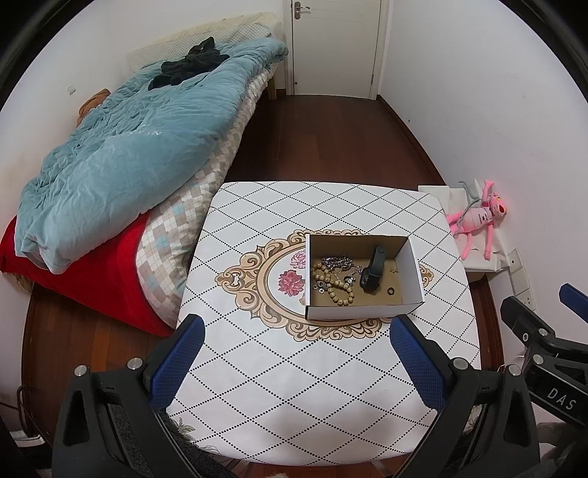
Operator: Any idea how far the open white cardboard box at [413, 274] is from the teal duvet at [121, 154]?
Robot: Approx. 61.4 centimeters
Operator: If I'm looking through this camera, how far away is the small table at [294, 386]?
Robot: Approx. 29.2 centimeters
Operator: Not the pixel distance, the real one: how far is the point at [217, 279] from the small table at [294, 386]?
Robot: Approx. 22.4 centimeters
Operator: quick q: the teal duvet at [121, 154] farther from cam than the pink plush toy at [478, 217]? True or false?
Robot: False
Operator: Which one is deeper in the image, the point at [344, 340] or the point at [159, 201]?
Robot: The point at [159, 201]
